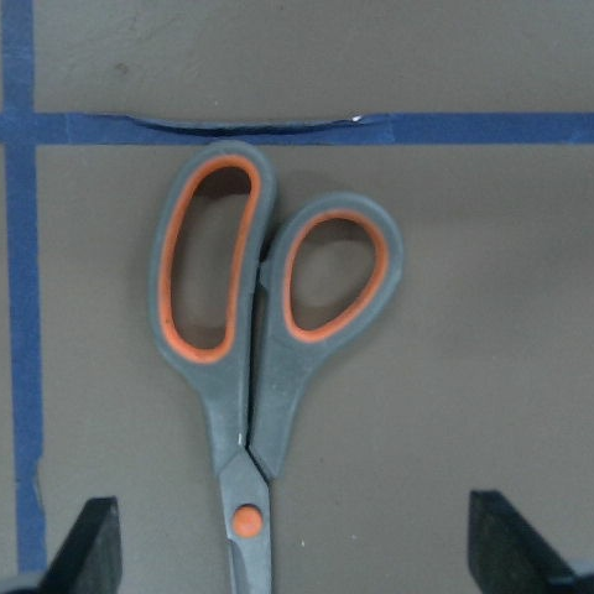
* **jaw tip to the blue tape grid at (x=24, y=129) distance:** 14.1cm.
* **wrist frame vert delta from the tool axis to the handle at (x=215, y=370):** Up: 3.3cm.
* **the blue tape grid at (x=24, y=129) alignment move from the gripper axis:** Left: 8.3cm; up: 10.9cm.
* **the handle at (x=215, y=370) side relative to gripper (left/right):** Left.
